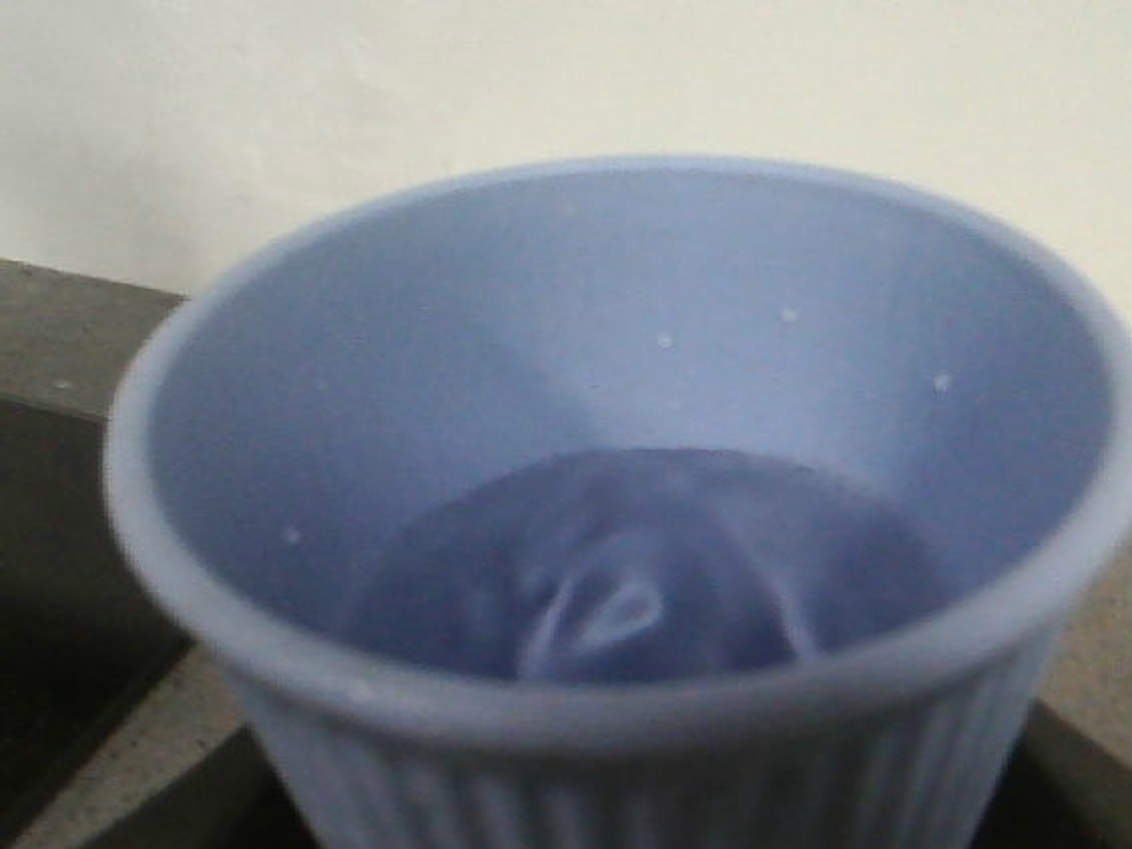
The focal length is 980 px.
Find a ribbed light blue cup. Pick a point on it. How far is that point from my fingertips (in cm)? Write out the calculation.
Where the fingertips would meet: at (655, 727), depth ~ 11.7 cm
Ribbed light blue cup: at (466, 330), depth ~ 11.3 cm
Ahead = object depth - fingertip depth = 11.3 - 11.7 = -0.4 cm
Right of the fingertips ~ -2.2 cm
Down from the fingertips ~ -4.7 cm
Total distance = sqrt(ahead**2 + right**2 + down**2) = sqrt((-0.4)**2 + (-2.2)**2 + (-4.7)**2) = 5.2 cm
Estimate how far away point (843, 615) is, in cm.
12.2
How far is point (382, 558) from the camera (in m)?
0.114
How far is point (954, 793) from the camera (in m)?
0.069
